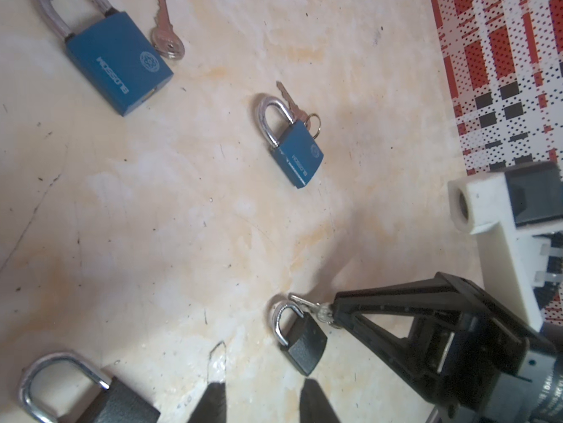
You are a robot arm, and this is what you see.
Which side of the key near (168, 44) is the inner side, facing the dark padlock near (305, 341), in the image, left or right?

right

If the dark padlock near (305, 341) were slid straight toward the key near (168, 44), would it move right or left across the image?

left

